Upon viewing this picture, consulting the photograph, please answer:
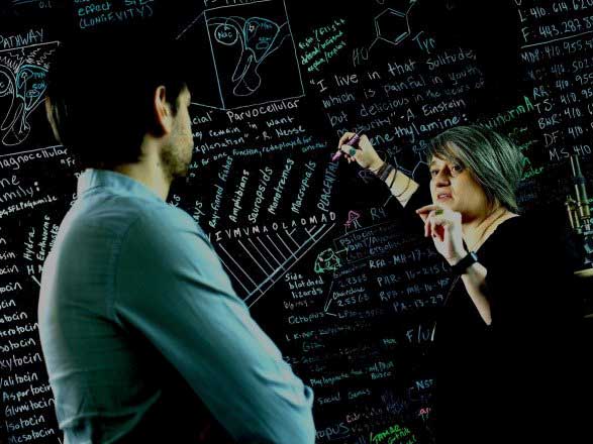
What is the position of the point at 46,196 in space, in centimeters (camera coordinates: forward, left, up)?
(314, 138, 14)

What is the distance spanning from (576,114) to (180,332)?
3019 mm

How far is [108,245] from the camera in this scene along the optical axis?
3.33 feet

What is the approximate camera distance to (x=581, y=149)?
323cm

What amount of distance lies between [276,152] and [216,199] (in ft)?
1.38

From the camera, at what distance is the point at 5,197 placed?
10.3 ft

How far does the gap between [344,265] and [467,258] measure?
1.07m

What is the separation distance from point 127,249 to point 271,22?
2.49 metres

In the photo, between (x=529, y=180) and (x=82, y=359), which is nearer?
(x=82, y=359)

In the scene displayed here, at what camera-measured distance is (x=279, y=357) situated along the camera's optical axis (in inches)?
42.6

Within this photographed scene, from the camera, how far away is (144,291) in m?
1.00

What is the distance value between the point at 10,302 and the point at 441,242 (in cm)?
235

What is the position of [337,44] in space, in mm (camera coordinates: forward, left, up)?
(3199, -236, 1007)

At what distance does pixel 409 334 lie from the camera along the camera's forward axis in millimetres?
3104

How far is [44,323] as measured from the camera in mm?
1095

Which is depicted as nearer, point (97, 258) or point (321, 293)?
point (97, 258)

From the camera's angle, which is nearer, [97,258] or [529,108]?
[97,258]

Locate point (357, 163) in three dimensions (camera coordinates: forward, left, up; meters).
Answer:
(3.18, -0.34, 0.33)

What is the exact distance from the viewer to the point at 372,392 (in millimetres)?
3077

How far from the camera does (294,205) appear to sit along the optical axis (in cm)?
315

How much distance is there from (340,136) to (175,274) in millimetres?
2315
